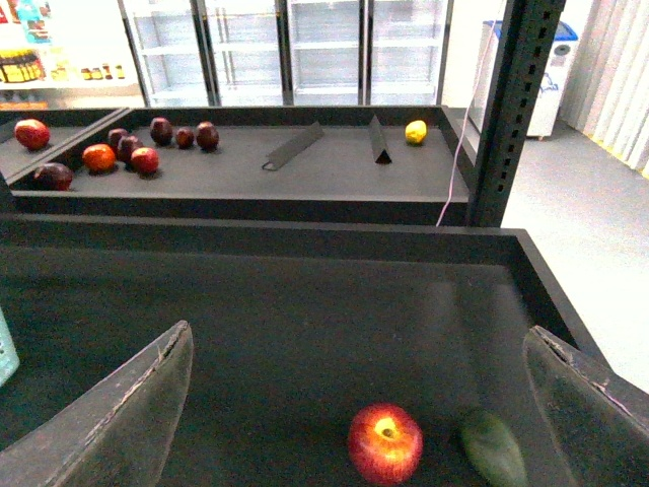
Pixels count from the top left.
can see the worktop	True
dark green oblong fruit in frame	True
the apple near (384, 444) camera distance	16.5 inches
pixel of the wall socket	Not visible
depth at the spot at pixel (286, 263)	31.5 inches
